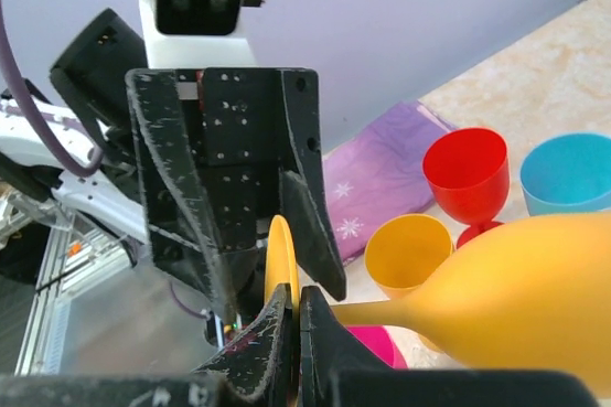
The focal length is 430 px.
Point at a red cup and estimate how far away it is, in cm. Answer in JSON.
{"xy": [464, 165], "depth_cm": 47.9}
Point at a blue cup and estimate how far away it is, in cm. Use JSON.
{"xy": [575, 172], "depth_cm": 41.2}
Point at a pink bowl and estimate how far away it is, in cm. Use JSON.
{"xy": [376, 338], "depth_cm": 37.0}
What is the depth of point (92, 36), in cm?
25.0
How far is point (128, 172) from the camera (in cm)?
32.6
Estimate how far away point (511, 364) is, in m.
0.155
